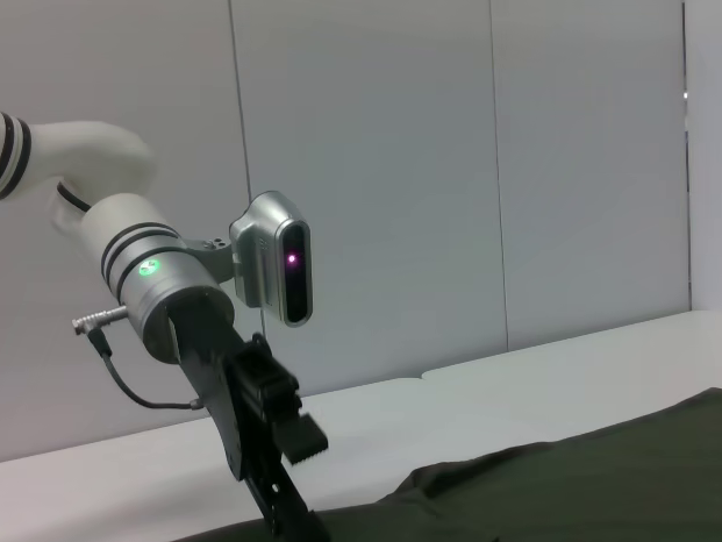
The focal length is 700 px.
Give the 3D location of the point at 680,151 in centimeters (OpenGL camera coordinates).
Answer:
(53.5, 19.9, -118.5)

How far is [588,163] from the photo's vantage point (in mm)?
1109

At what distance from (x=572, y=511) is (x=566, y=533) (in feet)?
0.117

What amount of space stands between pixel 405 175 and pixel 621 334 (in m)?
0.444

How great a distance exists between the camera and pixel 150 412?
851 millimetres

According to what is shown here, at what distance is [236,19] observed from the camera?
0.860 m

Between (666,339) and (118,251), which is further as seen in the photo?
(666,339)

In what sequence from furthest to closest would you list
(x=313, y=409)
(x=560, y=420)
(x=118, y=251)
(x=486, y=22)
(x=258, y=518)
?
1. (x=486, y=22)
2. (x=313, y=409)
3. (x=560, y=420)
4. (x=258, y=518)
5. (x=118, y=251)

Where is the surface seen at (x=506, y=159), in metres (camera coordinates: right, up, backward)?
(0.215, 0.165, -1.044)

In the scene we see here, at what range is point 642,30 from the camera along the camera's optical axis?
1127mm

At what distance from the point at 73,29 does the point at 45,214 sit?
206mm

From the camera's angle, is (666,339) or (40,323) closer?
(40,323)

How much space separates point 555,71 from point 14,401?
2.797 ft

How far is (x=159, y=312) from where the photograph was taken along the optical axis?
0.465 m

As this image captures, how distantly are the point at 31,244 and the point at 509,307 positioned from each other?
0.662m

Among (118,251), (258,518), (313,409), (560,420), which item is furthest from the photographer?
(313,409)

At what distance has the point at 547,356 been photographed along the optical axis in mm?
1024

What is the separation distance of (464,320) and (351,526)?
55.9 cm

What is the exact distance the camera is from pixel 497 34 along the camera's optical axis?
1.015 m

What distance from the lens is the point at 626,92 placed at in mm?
1125

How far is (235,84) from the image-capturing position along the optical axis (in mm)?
868

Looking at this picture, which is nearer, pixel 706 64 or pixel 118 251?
pixel 118 251

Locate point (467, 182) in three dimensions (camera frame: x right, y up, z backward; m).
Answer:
(0.155, 0.129, -1.021)
